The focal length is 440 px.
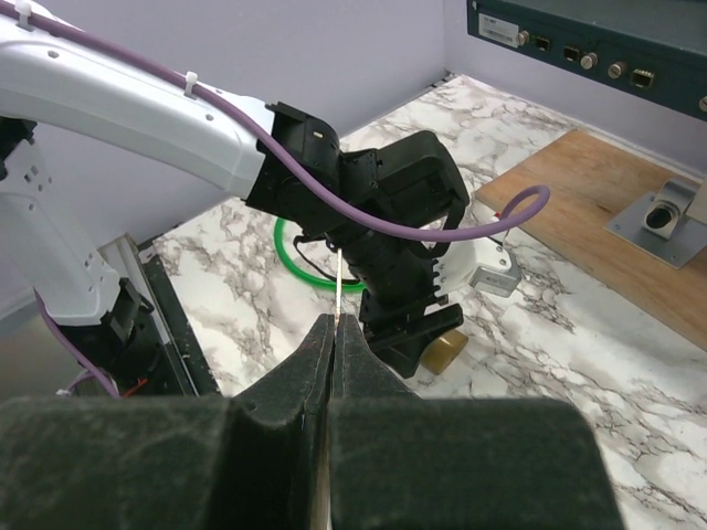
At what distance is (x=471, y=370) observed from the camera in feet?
1.614

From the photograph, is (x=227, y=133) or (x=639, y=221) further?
(x=639, y=221)

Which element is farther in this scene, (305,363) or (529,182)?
(529,182)

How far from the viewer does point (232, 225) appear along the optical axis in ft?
2.412

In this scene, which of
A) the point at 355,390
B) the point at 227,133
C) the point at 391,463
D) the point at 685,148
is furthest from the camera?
the point at 685,148

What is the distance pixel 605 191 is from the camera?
61.0cm

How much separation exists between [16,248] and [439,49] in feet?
2.802

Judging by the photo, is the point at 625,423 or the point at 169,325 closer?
the point at 625,423

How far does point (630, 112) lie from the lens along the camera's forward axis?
25.93 inches

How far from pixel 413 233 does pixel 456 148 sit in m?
0.516

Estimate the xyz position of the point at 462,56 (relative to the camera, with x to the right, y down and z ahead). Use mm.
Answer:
(222, -442, 904)

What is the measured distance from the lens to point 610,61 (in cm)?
32.4

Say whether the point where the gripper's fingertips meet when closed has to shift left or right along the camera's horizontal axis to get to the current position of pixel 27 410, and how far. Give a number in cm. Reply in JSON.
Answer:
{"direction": "left", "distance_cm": 2.0}

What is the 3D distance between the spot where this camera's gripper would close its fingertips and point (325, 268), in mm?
485

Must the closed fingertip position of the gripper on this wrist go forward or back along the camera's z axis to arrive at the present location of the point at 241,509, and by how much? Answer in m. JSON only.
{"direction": "back", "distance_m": 0.109}

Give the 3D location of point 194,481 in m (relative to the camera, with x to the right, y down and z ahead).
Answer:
(-0.011, 0.015, 0.031)

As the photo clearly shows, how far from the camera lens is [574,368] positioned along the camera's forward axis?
0.472 metres

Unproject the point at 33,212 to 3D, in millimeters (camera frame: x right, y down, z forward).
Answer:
(-268, -46, 356)

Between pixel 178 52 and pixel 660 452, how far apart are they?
2.579ft

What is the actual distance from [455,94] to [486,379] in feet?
2.002

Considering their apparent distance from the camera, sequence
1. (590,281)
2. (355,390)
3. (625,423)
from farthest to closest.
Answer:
1. (590,281)
2. (625,423)
3. (355,390)

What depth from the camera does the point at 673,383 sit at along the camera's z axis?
44.1 cm

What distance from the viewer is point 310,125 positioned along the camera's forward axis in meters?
0.333

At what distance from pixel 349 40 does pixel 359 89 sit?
3.87 inches

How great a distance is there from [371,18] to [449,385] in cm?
67.3

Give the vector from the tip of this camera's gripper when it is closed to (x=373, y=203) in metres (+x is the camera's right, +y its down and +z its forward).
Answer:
(0.020, -0.070, 0.192)

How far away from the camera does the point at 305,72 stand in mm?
782
